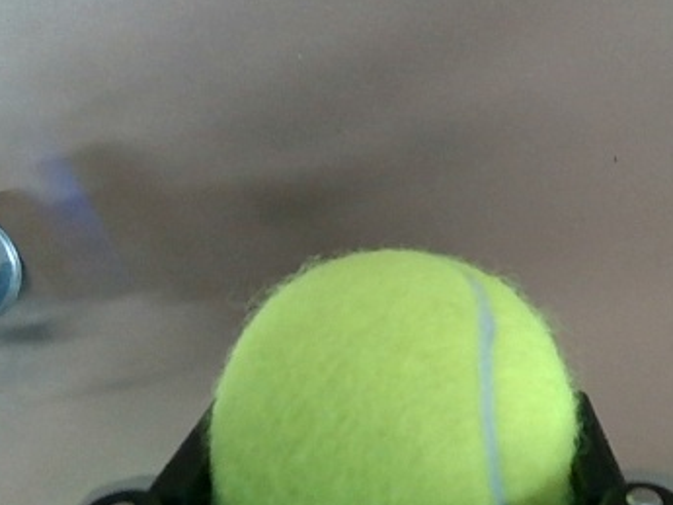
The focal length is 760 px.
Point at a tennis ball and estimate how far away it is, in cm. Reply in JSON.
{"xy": [393, 427], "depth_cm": 10.6}
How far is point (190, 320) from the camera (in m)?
0.508
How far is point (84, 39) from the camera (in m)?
0.421
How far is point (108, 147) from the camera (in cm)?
45.1
